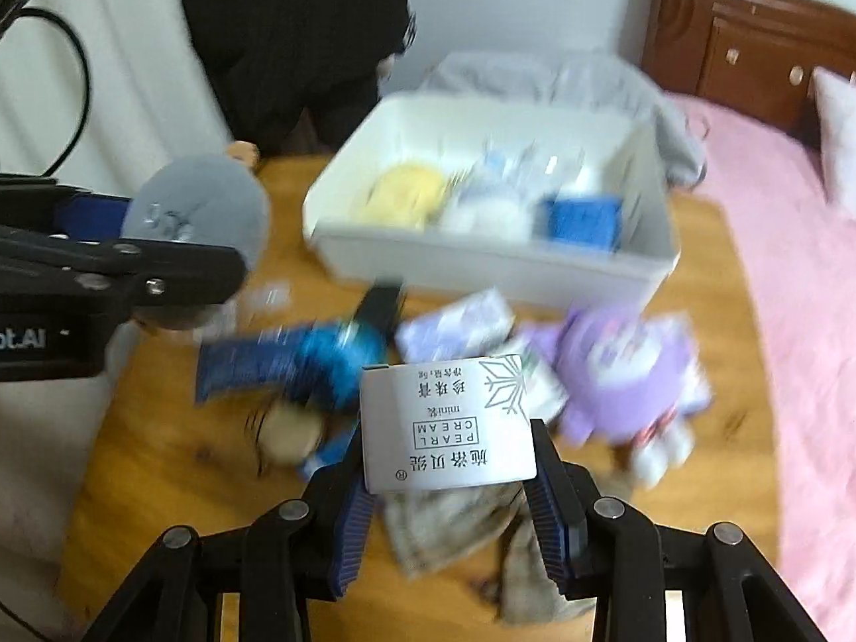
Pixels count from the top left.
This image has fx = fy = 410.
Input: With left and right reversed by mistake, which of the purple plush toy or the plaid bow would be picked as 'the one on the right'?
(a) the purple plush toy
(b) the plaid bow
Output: (b)
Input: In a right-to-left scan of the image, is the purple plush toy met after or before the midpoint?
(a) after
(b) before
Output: (b)
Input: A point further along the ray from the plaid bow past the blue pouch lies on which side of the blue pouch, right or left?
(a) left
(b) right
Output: (a)
